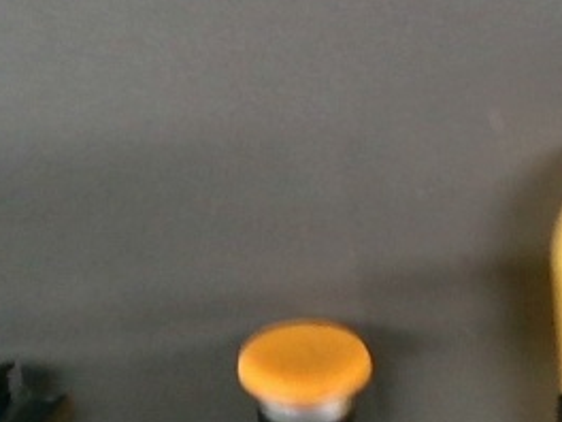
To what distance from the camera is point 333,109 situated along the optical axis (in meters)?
0.244

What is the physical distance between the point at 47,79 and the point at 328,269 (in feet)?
0.335

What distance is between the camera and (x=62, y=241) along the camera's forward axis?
0.863 ft

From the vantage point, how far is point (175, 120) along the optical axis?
0.249 meters

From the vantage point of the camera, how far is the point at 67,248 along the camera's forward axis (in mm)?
264

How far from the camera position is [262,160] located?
0.250 metres

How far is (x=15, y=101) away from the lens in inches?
9.89

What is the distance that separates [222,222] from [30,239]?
0.060m

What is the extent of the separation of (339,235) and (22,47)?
0.110 meters

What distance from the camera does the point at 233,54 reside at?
24.2 cm

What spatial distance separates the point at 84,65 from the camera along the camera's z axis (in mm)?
246

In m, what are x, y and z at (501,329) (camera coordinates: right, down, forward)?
(0.070, 0.037, 0.259)

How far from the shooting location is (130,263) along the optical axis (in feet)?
0.864

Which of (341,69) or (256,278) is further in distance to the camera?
(256,278)

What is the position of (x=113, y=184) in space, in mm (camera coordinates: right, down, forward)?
(-50, -9, 256)

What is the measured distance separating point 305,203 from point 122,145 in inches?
2.28

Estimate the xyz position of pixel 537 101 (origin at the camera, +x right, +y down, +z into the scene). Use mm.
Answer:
(76, -32, 237)

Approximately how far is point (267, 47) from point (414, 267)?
81 millimetres
